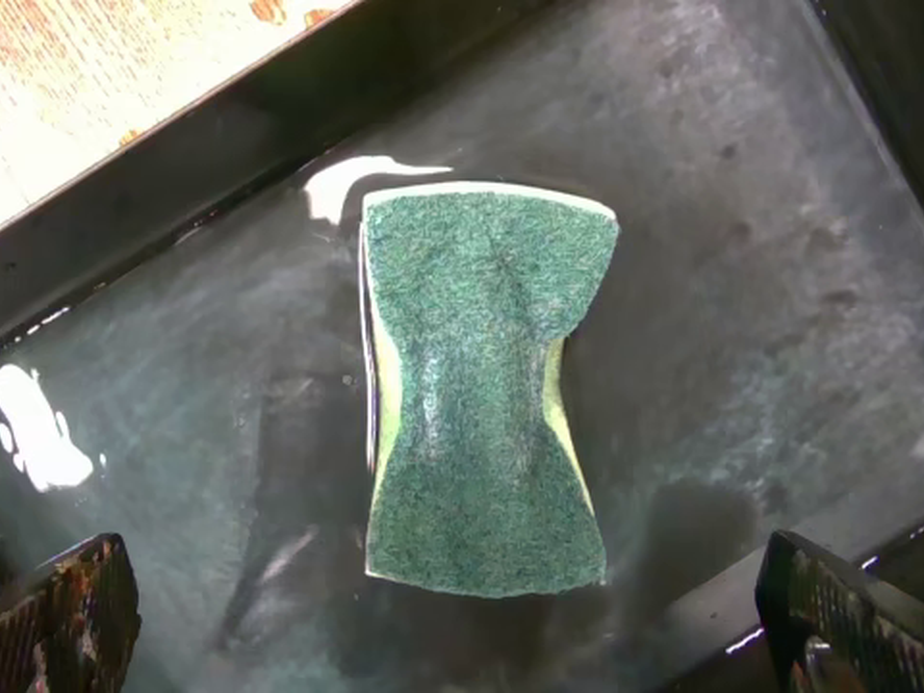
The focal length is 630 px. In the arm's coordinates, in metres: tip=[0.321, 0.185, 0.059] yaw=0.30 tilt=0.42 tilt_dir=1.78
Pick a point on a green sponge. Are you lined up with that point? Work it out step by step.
Green sponge: pixel (484, 260)
Going straight down, the gripper lands at: (439, 505)
Error right in the picture ≈ 0.009 m
Error up in the picture ≈ 0.050 m
Picture right, in the arm's axes = (cos(yaw), sin(yaw)) = (cos(0.30), sin(0.30)) = (0.955, 0.296)
Picture up, in the arm's axes = (-sin(yaw), cos(yaw)) = (-0.296, 0.955)
Move = error right × picture right + error up × picture up = 0.009 × (0.955, 0.296) + 0.050 × (-0.296, 0.955) = (-0.006, 0.050) m
New position = tip + move = (0.321, 0.185) + (-0.006, 0.050) = (0.315, 0.235) m
Distance to move = √((-0.006)² + 0.050²) = 0.050 m
Lined up (within 0.02 m)? 0.050 ≥ 0.02, so no
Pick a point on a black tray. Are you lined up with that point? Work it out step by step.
Black tray: pixel (797, 393)
Going straight down, the gripper lands at: (439, 505)
Error right in the picture ≈ 0.096 m
Error up in the picture ≈ 0.019 m
Picture right, in the arm's axes = (cos(yaw), sin(yaw)) = (cos(0.30), sin(0.30)) = (0.955, 0.296)
Picture up, in the arm's axes = (-sin(yaw), cos(yaw)) = (-0.296, 0.955)
Move = error right × picture right + error up × picture up = 0.096 × (0.955, 0.296) + 0.019 × (-0.296, 0.955) = (0.086, 0.047) m
New position = tip + move = (0.321, 0.185) + (0.086, 0.047) = (0.407, 0.232) m
Distance to move = √(0.086² + 0.047²) = 0.098 m
Lined up (within 0.02 m)? 0.098 ≥ 0.02, so no
